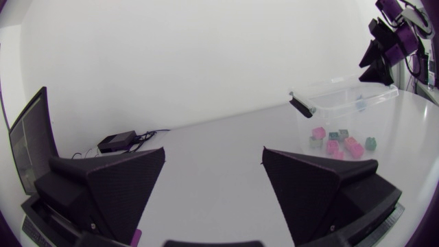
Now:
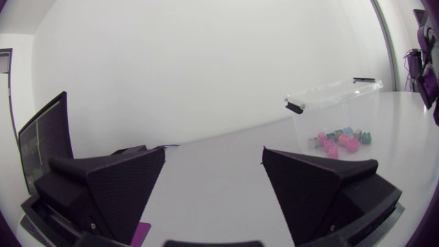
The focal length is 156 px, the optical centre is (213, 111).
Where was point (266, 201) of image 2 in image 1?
[262, 211]
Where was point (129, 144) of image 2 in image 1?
[118, 129]
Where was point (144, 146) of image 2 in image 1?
[133, 132]
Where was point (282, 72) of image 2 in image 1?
[283, 54]
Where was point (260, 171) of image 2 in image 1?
[260, 170]
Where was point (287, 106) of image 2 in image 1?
[291, 102]
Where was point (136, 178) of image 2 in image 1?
on the gripper
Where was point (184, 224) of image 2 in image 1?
[175, 231]
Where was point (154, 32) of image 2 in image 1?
[142, 8]
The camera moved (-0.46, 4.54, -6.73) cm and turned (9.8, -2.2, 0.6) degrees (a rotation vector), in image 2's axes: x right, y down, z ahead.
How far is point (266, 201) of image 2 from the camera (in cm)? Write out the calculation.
In image 1: (262, 211)
Lens distortion: too large to triangulate
Depth by eye ~ 27.8 cm
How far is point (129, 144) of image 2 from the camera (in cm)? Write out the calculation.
In image 1: (118, 129)
Lens distortion: too large to triangulate
Depth by eye ~ 88.0 cm
